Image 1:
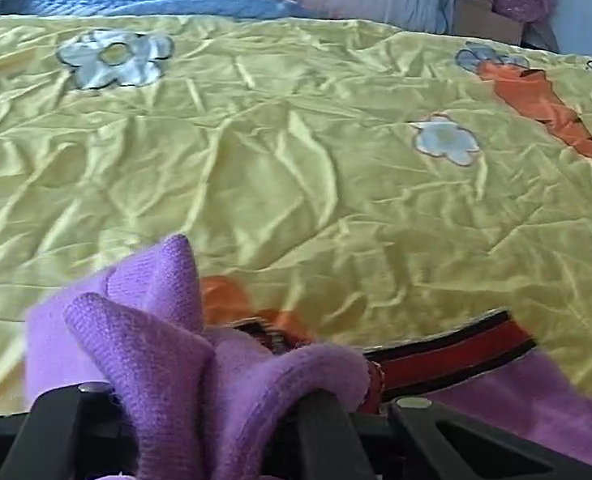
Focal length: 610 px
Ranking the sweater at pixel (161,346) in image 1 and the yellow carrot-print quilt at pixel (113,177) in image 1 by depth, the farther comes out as the yellow carrot-print quilt.
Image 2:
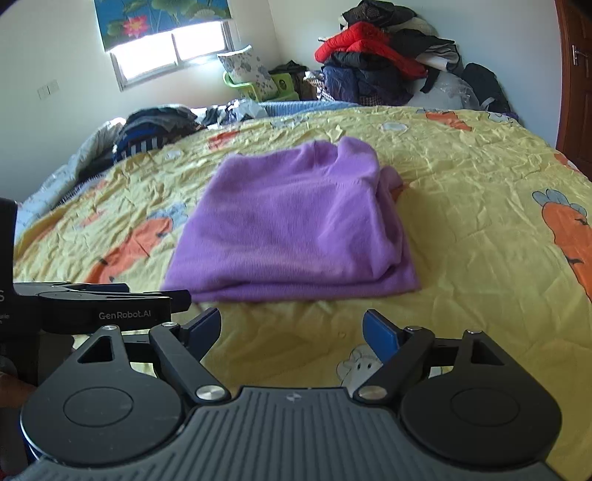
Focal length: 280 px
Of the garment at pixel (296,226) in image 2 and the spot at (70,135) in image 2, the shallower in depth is the garment at pixel (296,226) in image 2.
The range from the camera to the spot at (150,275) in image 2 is 0.300 m.
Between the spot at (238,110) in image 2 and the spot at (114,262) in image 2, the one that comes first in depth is the spot at (114,262) in image 2.
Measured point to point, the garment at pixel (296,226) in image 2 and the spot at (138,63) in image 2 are 2.384 m apart.
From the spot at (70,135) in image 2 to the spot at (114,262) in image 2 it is 2.054 m.
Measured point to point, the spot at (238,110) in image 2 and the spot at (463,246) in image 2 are 0.895 m apart.
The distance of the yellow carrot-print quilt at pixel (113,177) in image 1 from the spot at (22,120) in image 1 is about 0.096 m.
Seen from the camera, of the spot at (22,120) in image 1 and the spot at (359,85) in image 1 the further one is the spot at (359,85) in image 1.
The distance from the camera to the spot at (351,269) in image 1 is 0.374 m.
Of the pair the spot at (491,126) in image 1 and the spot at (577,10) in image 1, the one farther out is the spot at (577,10) in image 1.
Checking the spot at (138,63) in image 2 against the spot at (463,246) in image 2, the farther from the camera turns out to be the spot at (138,63) in image 2.
